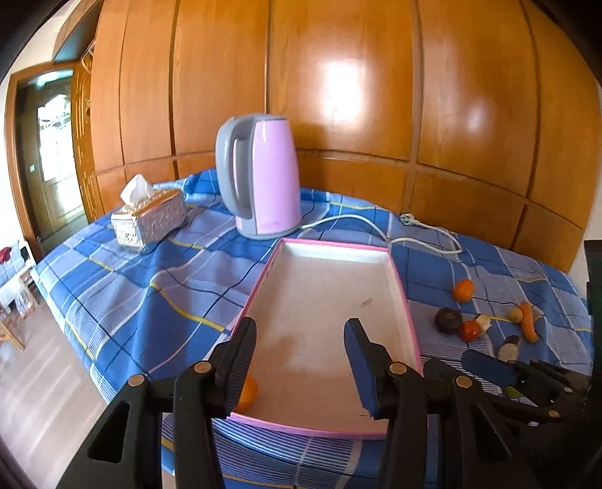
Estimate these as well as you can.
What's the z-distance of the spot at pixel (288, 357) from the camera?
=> Around 228 millimetres.
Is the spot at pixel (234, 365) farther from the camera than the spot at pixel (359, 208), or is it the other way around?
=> Farther: the spot at pixel (359, 208)
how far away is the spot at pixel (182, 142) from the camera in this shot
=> Looks like 637 millimetres.
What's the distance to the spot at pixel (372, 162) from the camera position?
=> Its depth is about 521 millimetres.
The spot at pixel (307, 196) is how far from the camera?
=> Its depth is about 591 millimetres.
